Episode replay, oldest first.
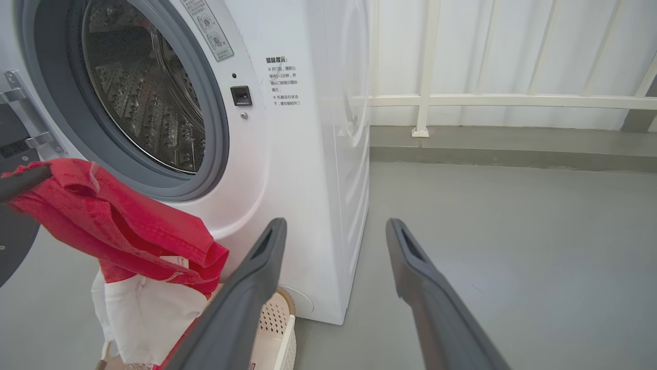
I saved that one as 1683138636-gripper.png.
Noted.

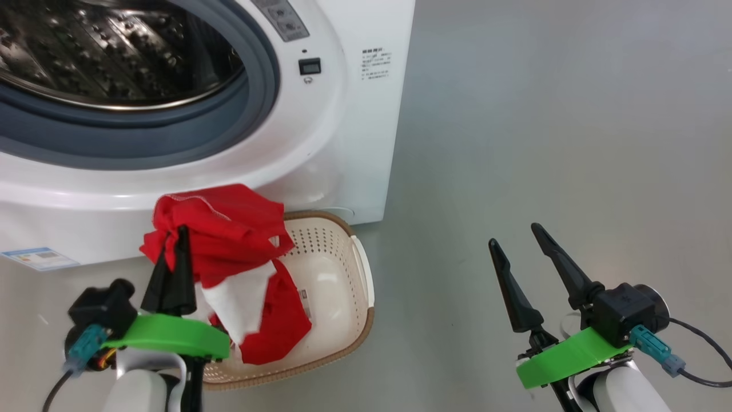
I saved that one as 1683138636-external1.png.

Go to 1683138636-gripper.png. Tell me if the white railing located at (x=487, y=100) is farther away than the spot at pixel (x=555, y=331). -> Yes.
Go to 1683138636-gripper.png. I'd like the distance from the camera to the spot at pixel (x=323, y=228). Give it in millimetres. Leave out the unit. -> 332
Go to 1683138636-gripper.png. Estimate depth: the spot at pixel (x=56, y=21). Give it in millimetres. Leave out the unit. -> 312
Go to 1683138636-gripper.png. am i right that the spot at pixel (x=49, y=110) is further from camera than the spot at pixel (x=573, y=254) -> No.
